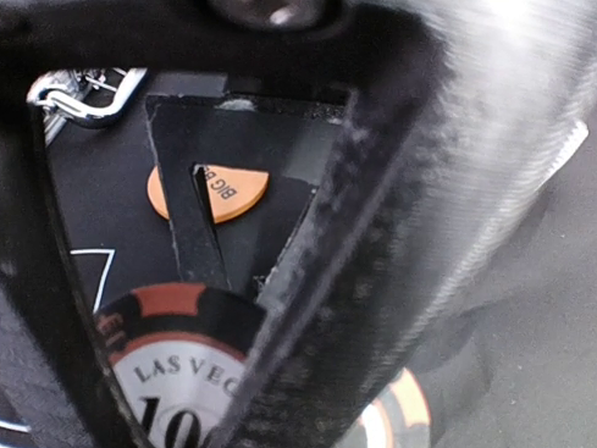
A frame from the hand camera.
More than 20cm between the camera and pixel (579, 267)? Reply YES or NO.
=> NO.
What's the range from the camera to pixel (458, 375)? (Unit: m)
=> 0.105m.
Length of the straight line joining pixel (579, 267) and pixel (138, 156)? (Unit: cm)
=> 18.6cm.
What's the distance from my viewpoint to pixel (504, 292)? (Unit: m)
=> 0.121m.
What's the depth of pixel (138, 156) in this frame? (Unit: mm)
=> 178mm.
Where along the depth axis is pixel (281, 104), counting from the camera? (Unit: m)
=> 0.089m.
